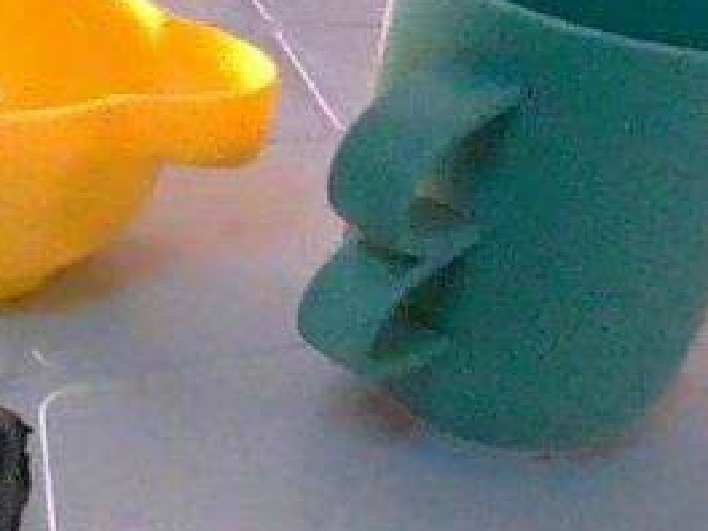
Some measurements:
> Say the depth of the surface at (63, 280).
9.9 inches.
> Identify the one closer to the camera: the surface at (484, 371) or the surface at (73, 68).
The surface at (484, 371).
> Distance from camera to the surface at (41, 242) minus distance to the surface at (395, 143): what is it?
1.9 inches.
> What's the depth to the surface at (167, 73)?
10.2 inches.
> what is distance of the surface at (191, 280) to the camera
10.3 inches.
